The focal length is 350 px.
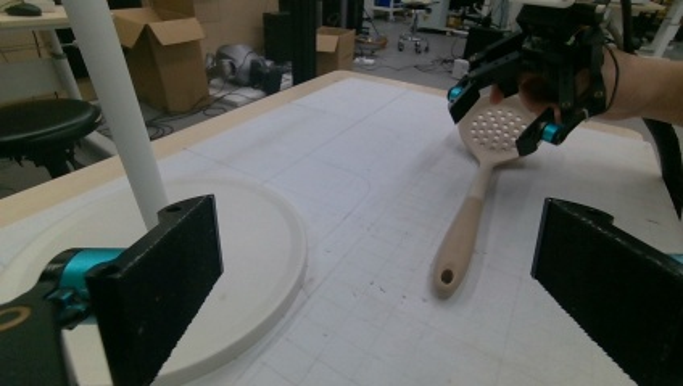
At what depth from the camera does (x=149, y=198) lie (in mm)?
231

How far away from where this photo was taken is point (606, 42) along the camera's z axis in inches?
11.67

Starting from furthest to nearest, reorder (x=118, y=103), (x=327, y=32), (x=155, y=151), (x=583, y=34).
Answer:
1. (x=327, y=32)
2. (x=155, y=151)
3. (x=583, y=34)
4. (x=118, y=103)

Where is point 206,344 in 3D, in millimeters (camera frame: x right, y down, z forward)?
(-79, 89, 204)

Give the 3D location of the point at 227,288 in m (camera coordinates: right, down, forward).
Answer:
(-0.078, 0.066, 0.240)

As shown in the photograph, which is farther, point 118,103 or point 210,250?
point 118,103

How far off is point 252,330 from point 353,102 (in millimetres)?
458

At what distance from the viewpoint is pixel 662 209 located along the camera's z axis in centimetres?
36.3

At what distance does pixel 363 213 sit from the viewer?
33.5 cm

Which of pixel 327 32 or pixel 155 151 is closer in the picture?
pixel 155 151

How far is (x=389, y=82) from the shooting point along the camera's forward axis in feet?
2.303

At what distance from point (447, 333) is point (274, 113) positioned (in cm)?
41.6

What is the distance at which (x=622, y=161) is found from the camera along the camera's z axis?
0.452 metres

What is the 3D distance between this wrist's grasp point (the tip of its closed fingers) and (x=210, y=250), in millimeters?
51

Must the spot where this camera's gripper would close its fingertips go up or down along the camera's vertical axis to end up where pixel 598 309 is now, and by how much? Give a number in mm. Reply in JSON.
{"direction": "down", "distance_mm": 17}

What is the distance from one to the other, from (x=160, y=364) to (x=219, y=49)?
115.66 inches

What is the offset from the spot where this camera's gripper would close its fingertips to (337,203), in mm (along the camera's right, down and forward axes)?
(-14, 3, 233)

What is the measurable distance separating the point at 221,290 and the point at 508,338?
0.194 m

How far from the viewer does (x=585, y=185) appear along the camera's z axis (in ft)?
1.306

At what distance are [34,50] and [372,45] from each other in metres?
2.999

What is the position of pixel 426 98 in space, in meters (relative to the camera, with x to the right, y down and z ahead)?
(0.152, -0.170, 0.630)

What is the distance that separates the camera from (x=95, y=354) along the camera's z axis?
19.6cm

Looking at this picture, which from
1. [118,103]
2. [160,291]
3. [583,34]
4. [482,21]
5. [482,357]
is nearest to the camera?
[160,291]

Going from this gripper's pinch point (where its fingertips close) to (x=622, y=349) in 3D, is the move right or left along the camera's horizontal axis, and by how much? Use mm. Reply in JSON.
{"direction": "right", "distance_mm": 46}

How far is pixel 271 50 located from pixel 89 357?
311.7 centimetres

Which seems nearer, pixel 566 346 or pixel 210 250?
pixel 210 250

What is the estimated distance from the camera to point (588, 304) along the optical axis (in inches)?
3.01
